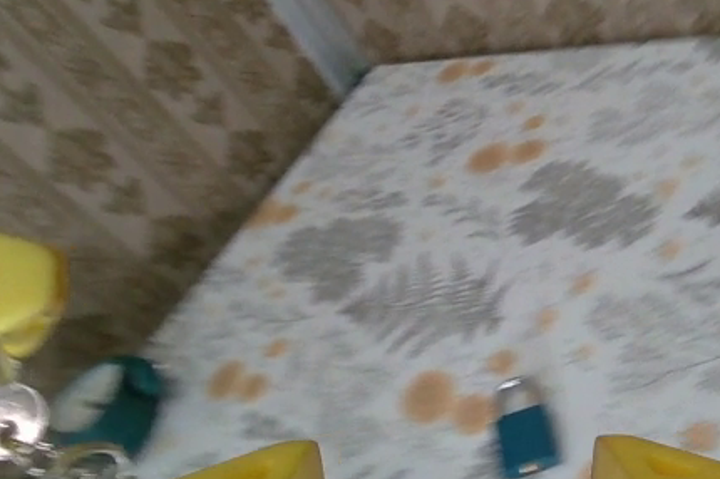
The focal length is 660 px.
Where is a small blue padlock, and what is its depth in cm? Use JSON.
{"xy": [524, 436], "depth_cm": 38.2}
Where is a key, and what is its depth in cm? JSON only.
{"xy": [4, 419], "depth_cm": 15.8}
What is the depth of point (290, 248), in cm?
66.1
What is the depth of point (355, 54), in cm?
88.4
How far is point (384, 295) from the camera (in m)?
0.55
